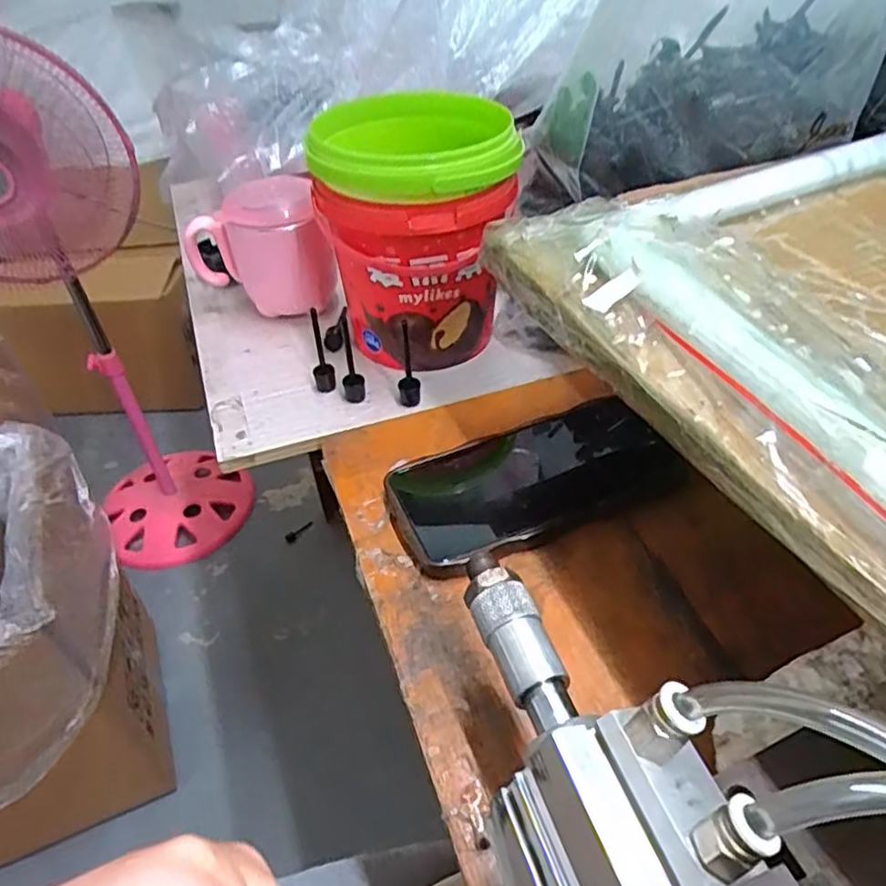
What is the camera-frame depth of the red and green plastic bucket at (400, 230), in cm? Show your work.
Edge pixels: (418, 90), (418, 372)
Physical size across the view ≈ 19.6 cm
Size in pixels = 372 − 90 = 282 px
Focal length ≈ 670 px
Depth = focal length × physical size / size in pixels = 670 × 19.6 / 282 = 46.6 cm
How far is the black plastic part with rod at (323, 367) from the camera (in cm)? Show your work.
Edge pixels: (311, 308), (328, 393)
Physical size across the view ≈ 5.8 cm
Size in pixels = √((328 − 311)² + (393 − 308)²) = 87 px
Depth = focal length × physical size / size in pixels = 670 × 5.8 / 87 = 44.7 cm
